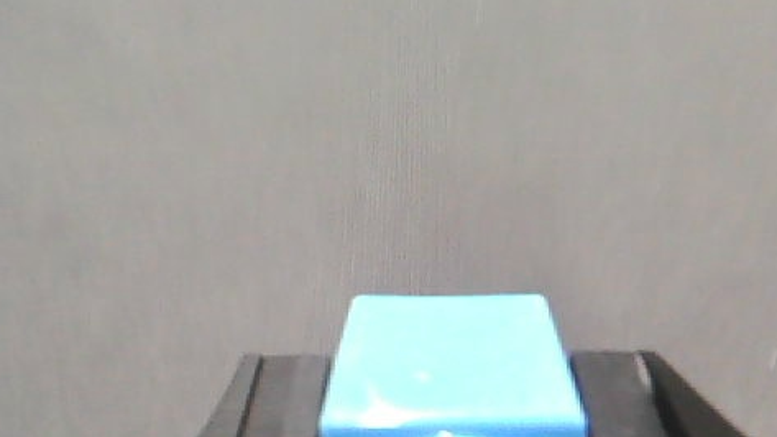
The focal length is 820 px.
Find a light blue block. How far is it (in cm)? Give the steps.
Position in the image: (473, 367)
Opposite edges: (323, 406), (578, 404)
Span in pixels = √((578 − 323)² + (406 − 404)²) = 255 px
Real span ≈ 3.0 cm
Depth = focal length × real span / span in pixels = 820 × 3.0 / 255 = 9.6 cm
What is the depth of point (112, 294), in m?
0.35
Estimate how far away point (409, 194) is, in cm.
37.8
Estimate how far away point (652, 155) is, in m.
0.39
